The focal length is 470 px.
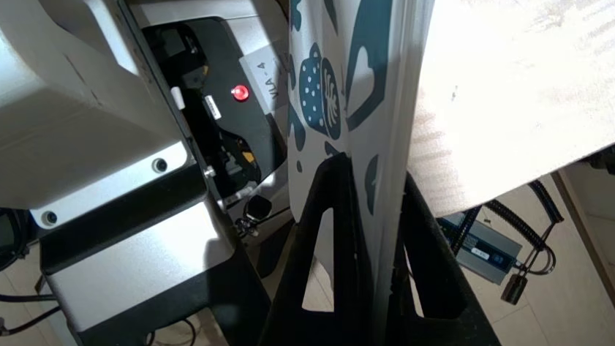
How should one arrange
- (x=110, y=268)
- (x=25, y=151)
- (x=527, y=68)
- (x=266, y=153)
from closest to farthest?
(x=25, y=151) < (x=527, y=68) < (x=110, y=268) < (x=266, y=153)

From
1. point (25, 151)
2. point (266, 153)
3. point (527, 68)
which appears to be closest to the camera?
point (25, 151)

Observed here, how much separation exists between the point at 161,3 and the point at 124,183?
0.526m

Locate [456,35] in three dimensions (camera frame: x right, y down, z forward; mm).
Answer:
(90, -83, 285)

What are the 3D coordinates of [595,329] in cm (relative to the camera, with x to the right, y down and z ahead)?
(68.5, 37.2, 108.8)

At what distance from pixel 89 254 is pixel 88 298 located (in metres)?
0.034

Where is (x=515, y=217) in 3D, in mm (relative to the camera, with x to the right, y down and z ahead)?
(483, 104, 1081)

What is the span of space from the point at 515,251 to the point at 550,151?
89.5 cm

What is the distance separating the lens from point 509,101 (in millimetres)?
283

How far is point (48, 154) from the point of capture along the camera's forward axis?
0.243m

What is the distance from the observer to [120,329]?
1.210 ft

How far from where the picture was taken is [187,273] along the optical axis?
0.375 metres

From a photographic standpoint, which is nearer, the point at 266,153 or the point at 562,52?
the point at 562,52

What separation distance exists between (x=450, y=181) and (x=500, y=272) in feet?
2.971

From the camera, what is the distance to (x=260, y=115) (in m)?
0.829

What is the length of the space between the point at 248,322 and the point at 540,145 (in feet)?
0.830

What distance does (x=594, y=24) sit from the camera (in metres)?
0.284

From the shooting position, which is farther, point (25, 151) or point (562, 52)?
point (562, 52)

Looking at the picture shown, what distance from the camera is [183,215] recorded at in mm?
377

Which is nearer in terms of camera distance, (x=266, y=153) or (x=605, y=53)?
(x=605, y=53)

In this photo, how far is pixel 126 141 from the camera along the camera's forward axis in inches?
11.54

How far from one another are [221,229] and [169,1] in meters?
0.560

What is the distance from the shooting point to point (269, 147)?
830 millimetres
